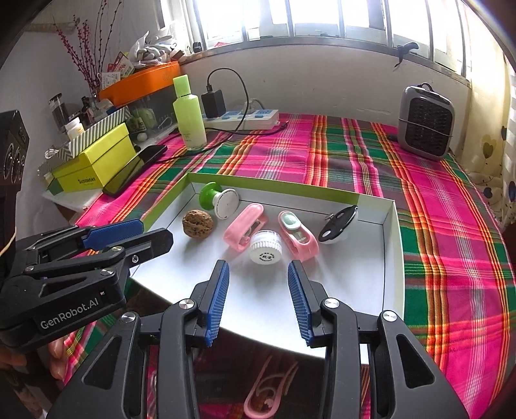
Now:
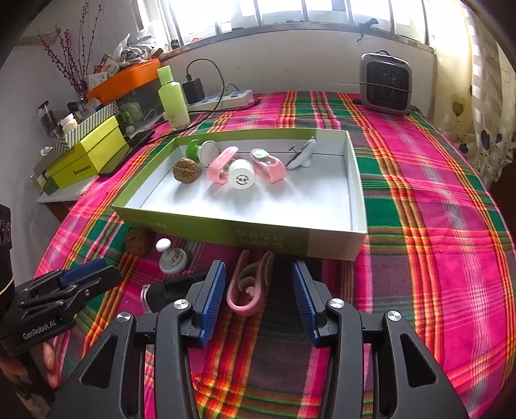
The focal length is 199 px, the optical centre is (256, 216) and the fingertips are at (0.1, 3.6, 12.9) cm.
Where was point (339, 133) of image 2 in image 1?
[384, 201]
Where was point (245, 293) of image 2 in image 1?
[263, 402]
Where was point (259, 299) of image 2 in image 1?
[276, 411]
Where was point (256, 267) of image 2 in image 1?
[279, 379]
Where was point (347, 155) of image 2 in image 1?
[389, 232]
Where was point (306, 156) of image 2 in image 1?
[346, 233]
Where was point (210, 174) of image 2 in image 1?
[227, 239]
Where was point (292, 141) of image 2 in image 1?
[329, 202]
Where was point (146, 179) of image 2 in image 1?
[152, 224]
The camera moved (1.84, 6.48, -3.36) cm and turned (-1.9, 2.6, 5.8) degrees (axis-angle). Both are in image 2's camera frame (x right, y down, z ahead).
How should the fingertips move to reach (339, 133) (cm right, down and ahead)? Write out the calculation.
Same point in image 1: (384, 201)
Lens distortion: too large to triangulate
Estimated depth ~ 20.2 cm
Right of the camera ~ 9.7 cm
Down from the camera ~ -9.6 cm
Offset = (right, down, depth) - fingertips = (9.7, -9.6, 20.2) - (0.1, 3.6, 12.9) = (9.6, -13.2, 7.3) cm
Is that point where the fingertips would close? no
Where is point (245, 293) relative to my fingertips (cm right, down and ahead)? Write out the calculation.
Same point in image 1: (263, 402)
Lens distortion: too large to triangulate
Estimated depth ~ 13.0 cm
Right of the camera ~ -0.7 cm
Down from the camera ~ 5.3 cm
Offset = (right, down, depth) - fingertips = (-0.7, 5.3, 13.0) - (0.1, 3.6, 12.9) = (-0.8, 1.7, 0.1) cm
Is that point where the fingertips would close? maybe
